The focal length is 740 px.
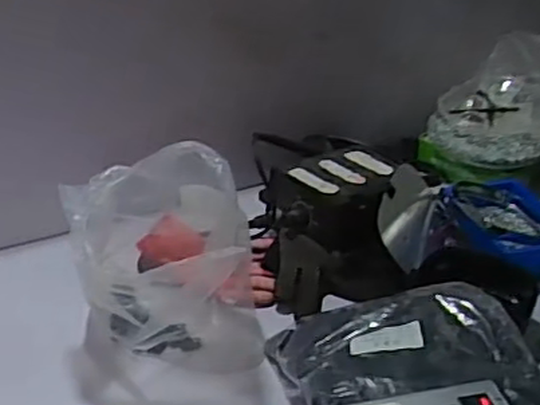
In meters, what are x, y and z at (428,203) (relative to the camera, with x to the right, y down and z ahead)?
(0.173, 0.001, 0.820)

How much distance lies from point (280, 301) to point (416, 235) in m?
0.167

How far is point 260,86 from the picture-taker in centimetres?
89.9

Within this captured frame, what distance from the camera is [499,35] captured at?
99.3 cm

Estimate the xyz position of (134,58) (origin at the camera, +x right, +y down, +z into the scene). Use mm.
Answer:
(-146, -155, 804)

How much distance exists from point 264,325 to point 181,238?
12.1 cm

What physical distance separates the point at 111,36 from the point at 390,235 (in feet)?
1.181

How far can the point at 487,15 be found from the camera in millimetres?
955

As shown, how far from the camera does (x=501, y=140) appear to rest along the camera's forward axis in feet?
3.003

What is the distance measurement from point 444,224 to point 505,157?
0.147 metres

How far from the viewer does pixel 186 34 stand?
2.697ft

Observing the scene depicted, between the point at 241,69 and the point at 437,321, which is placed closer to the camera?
the point at 437,321

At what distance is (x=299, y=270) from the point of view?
30.39 inches

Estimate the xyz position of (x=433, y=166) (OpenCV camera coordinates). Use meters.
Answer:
(0.210, -0.046, 0.966)

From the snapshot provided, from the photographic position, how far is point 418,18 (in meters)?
0.915

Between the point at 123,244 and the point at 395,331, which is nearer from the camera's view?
the point at 395,331

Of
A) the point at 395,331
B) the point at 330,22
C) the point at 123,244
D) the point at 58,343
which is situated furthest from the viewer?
the point at 330,22

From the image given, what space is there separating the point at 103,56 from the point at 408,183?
35.1 cm

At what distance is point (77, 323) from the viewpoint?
28.80 inches

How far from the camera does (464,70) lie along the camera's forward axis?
0.971m

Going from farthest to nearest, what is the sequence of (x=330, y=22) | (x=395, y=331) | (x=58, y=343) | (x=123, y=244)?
(x=330, y=22) > (x=123, y=244) > (x=58, y=343) > (x=395, y=331)

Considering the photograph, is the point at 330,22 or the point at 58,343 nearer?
the point at 58,343

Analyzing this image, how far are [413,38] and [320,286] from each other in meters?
0.349
